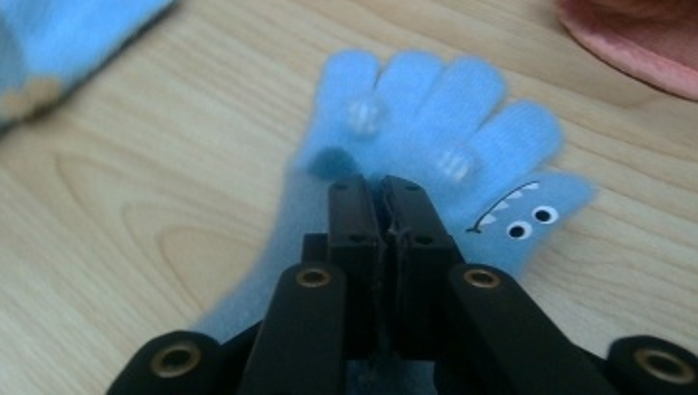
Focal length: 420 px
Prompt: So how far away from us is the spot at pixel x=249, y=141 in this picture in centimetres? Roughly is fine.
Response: 13 cm

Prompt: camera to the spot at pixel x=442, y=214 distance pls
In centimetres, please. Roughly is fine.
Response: 10 cm

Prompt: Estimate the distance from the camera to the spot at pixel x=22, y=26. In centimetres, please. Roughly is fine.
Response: 13 cm

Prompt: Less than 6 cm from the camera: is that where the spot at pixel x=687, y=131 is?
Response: No

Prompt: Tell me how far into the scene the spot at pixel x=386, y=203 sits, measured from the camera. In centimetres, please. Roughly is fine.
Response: 9 cm

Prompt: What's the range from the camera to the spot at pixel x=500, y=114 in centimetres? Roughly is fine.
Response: 13 cm

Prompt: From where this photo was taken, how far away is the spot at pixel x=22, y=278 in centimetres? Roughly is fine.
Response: 11 cm

